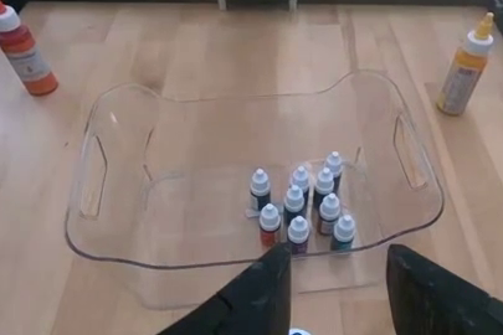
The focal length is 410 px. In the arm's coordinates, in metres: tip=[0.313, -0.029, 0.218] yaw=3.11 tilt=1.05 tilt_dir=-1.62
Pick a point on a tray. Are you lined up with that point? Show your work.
Tray: at (113, 144)
Spot straight below the gripper: below the picture
Gap right in the picture ≈ -0.177 m
Gap up in the picture ≈ 0.229 m
Picture right, in the arm's axes = (cos(yaw), sin(yaw)) = (cos(3.11), sin(3.11)) = (-1.000, 0.032)
Picture up, in the arm's axes = (-sin(yaw), cos(yaw)) = (-0.032, -1.000)
Move = gap right × picture right + gap up × picture up = -0.177 × (-1.000, 0.032) + 0.229 × (-0.032, -1.000) = (0.170, -0.235) m
New position = tip + move = (0.313, -0.029) + (0.170, -0.235) = (0.483, -0.264) m
Length of the move = √(0.170² + (-0.235)²) = 0.290 m
Lined up (within 0.02 m)? 0.290 ≥ 0.02, so no
